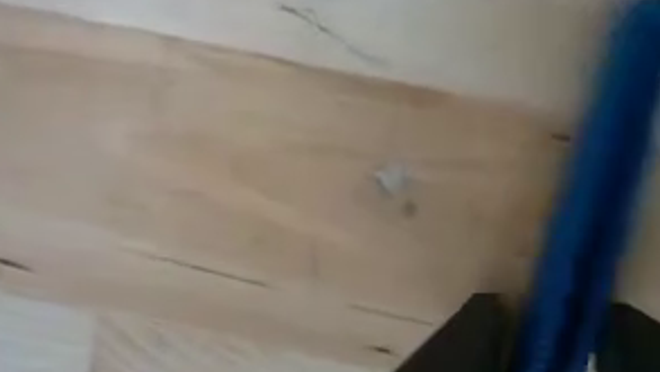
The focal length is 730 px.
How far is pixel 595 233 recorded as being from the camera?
9.8 centimetres

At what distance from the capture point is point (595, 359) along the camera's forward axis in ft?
0.333

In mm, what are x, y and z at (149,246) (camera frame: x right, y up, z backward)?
(-26, -9, -116)

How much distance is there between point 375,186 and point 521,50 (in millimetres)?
28

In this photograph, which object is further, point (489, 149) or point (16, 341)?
point (16, 341)

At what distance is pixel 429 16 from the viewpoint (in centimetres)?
10.1

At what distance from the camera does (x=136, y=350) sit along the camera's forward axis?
0.120 meters

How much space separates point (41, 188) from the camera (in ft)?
0.388

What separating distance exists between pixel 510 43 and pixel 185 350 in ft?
0.221

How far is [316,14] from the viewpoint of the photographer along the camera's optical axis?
0.343 feet

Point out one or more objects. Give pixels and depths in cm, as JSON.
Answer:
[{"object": "slim blue stick", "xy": [591, 217], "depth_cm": 9.7}]

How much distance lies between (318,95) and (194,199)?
0.95 inches

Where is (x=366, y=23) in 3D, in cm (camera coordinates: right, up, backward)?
(0.5, 2.3, -10.3)

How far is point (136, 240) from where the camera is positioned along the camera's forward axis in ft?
0.383

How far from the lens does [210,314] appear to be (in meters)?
0.116
